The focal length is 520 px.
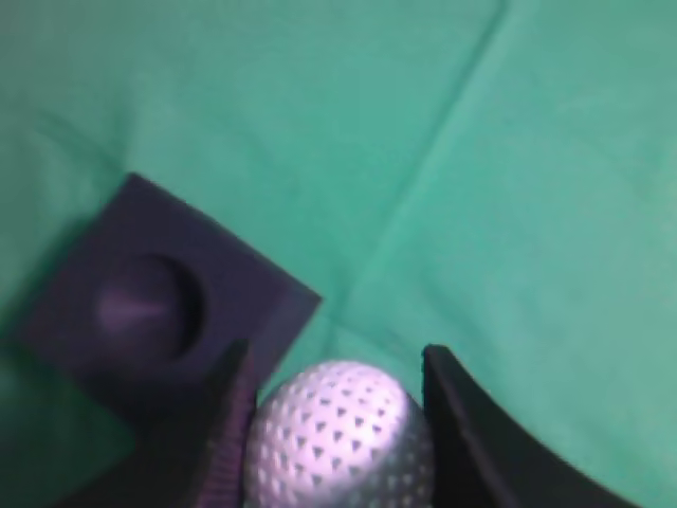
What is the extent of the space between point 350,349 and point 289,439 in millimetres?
186

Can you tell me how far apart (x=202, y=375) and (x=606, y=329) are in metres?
0.200

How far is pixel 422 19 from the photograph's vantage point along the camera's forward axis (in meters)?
0.312

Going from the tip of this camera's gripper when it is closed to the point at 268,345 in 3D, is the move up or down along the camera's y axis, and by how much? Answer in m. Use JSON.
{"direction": "down", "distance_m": 0.022}

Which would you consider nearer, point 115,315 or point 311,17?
point 115,315

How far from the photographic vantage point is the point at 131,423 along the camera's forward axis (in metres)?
0.202

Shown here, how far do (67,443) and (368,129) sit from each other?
243mm

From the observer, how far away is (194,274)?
209 millimetres

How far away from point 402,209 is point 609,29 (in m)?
0.156

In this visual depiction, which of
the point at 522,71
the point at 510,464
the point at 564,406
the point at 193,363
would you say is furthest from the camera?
the point at 522,71

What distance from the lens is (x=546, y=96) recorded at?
294 millimetres

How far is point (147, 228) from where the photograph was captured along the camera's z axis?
21.4 centimetres

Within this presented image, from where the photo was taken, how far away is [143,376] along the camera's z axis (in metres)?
0.205

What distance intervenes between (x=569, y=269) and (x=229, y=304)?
17.9 centimetres

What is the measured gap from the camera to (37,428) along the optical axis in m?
0.292

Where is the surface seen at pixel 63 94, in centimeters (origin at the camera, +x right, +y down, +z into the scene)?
(-17.5, -8.9, 33.1)

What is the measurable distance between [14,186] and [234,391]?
299 mm

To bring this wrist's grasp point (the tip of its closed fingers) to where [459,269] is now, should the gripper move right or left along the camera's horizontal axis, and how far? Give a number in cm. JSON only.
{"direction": "right", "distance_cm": 6.6}

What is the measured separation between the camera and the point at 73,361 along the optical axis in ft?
0.684

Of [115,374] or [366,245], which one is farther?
[366,245]

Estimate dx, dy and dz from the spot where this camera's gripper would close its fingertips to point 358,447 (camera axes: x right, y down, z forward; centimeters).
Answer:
(0.4, 1.3, -2.7)

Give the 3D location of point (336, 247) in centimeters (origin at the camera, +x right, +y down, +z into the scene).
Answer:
(-0.2, 0.7, 29.1)

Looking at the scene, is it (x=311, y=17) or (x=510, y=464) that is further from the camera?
(x=311, y=17)

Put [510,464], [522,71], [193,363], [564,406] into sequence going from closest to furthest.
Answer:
[510,464], [193,363], [564,406], [522,71]

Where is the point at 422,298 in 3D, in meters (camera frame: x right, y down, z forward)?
(0.044, 0.035, 0.281)

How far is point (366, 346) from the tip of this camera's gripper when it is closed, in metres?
0.163

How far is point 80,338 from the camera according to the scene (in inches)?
8.27
